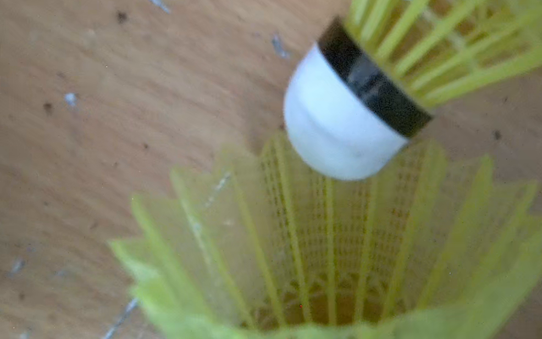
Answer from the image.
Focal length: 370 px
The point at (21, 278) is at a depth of 0.103 m.
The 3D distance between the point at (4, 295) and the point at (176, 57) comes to 0.074 m.
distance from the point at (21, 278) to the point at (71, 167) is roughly 0.031 m
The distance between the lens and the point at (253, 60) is 0.089 m.
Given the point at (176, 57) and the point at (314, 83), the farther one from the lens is the point at (176, 57).
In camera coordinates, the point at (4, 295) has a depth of 0.104 m.
